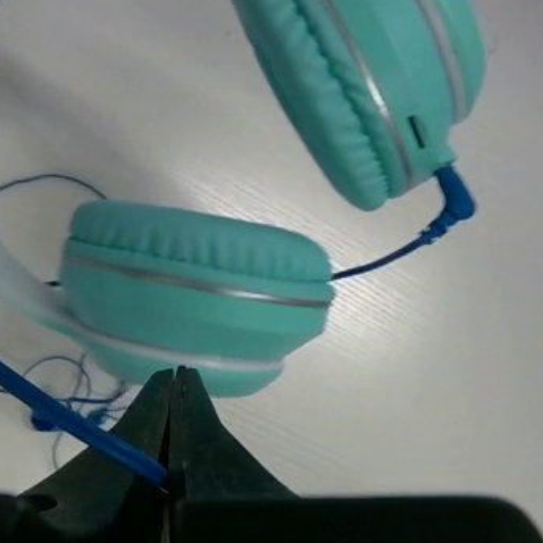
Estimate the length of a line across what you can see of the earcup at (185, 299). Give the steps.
Actual size ≈ 8.2 cm
Opposite edges: (62, 281), (324, 321)
Size in pixels = √((324 − 62)² + (321 − 281)²) = 265 px
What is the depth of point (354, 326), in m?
0.402
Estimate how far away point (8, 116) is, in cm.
37.0
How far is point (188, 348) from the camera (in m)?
0.185
